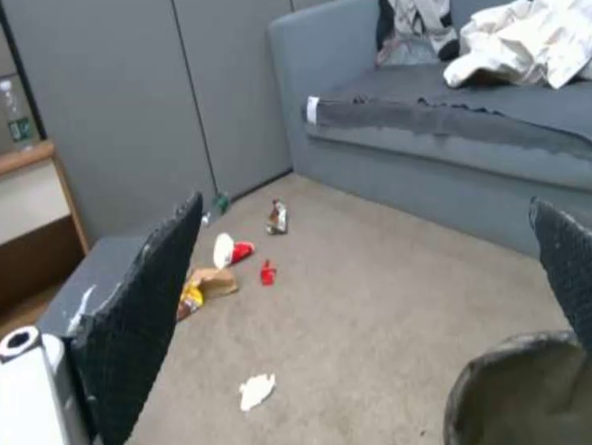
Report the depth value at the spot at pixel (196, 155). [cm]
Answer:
181.9 centimeters
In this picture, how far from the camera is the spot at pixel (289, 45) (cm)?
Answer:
172.7 centimeters
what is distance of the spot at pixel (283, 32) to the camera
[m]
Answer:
1.720 meters
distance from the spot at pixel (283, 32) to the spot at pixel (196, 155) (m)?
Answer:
0.559 meters
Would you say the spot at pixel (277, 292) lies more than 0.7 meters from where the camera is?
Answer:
Yep
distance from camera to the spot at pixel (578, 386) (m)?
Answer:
0.442 meters
